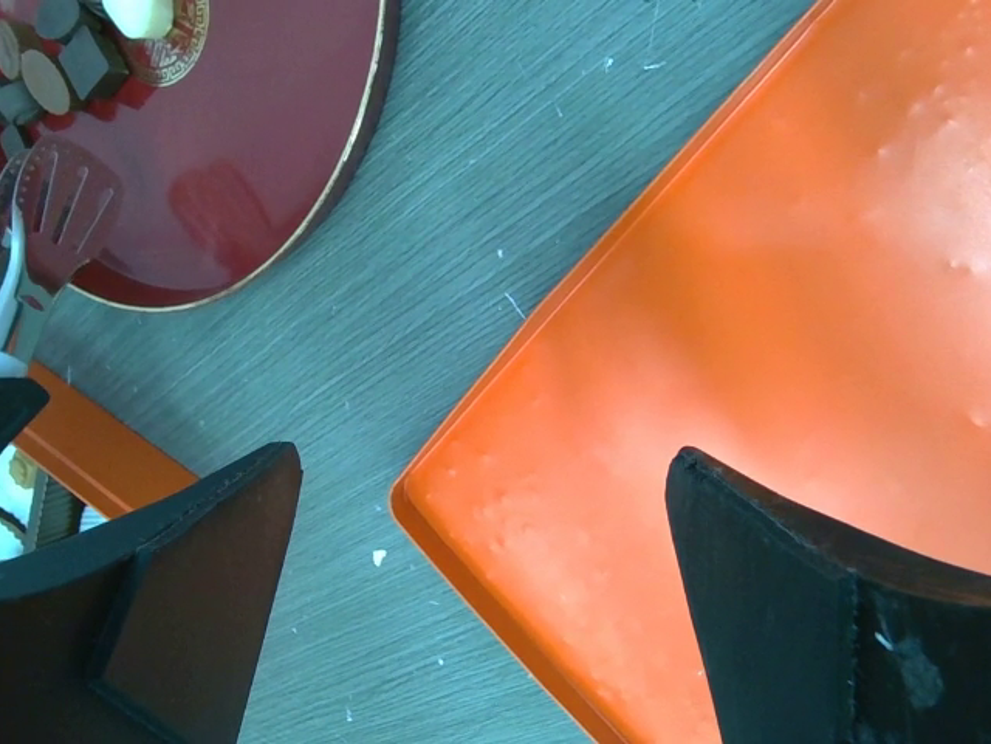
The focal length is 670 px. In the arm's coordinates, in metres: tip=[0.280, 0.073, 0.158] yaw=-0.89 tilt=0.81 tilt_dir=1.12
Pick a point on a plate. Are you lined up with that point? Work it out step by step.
Plate: at (231, 130)
Spot straight below the gripper: (627, 373)
Offset right in the picture ≈ -0.201 m
Offset up in the picture ≈ 0.113 m
Picture right, in the arm's axes = (cos(yaw), sin(yaw)) = (cos(-0.89), sin(-0.89)) = (0.629, -0.777)
Picture up, in the arm's axes = (-sin(yaw), cos(yaw)) = (0.777, 0.629)
Move = offset right × picture right + offset up × picture up = -0.201 × (0.629, -0.777) + 0.113 × (0.777, 0.629) = (-0.039, 0.227) m
Goal = tip + move = (0.280, 0.073) + (-0.039, 0.227) = (0.241, 0.300) m
Length of the move = √((-0.039)² + 0.227²) = 0.230 m
Lined up (within 0.02 m)? 0.230 ≥ 0.02, so no
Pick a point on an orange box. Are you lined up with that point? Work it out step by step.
Orange box: at (857, 310)
Spot straight below the gripper: (627, 373)
Offset right in the picture ≈ 0.085 m
Offset up in the picture ≈ 0.028 m
Picture right, in the arm's axes = (cos(yaw), sin(yaw)) = (cos(-0.89), sin(-0.89)) = (0.629, -0.777)
Picture up, in the arm's axes = (-sin(yaw), cos(yaw)) = (0.777, 0.629)
Move = offset right × picture right + offset up × picture up = 0.085 × (0.629, -0.777) + 0.028 × (0.777, 0.629) = (0.075, -0.048) m
Goal = tip + move = (0.280, 0.073) + (0.075, -0.048) = (0.355, 0.025) m
Length of the move = √(0.075² + (-0.048)²) = 0.089 m
Lined up (within 0.02 m)? 0.089 ≥ 0.02, so no
